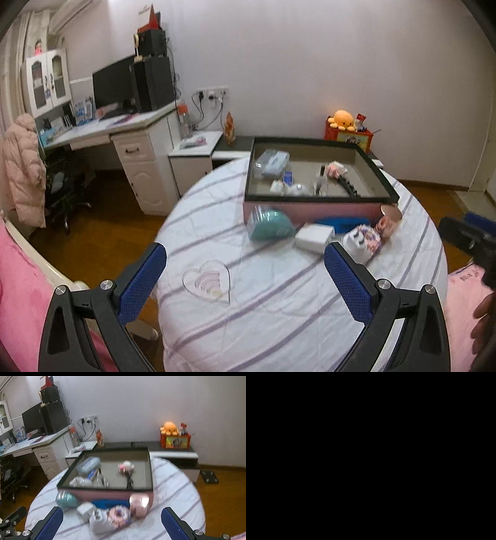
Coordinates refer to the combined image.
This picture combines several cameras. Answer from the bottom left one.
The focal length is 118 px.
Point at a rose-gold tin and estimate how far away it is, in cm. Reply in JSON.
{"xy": [139, 504], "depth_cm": 24.6}
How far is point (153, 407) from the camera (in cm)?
110.6
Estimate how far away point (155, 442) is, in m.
1.312
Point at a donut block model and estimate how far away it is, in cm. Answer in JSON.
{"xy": [119, 514], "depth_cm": 26.6}
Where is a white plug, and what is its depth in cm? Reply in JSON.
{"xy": [86, 509], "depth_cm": 28.3}
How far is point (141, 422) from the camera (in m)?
1.243
